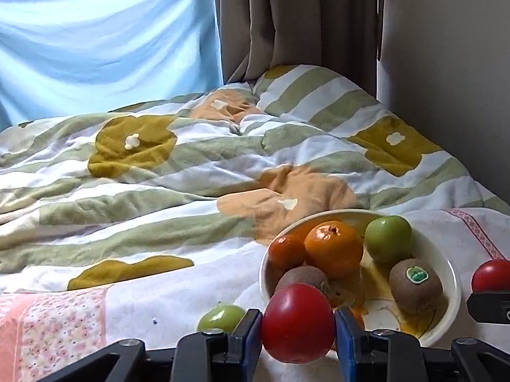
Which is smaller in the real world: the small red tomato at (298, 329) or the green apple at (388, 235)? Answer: The small red tomato
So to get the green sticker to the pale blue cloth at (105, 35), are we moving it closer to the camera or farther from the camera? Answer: Farther
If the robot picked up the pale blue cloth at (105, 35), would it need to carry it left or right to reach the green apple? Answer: Right
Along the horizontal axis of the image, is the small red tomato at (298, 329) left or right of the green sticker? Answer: Left
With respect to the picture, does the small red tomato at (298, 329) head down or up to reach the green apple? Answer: Up
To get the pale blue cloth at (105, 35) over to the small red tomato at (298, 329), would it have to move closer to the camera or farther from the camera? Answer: Closer
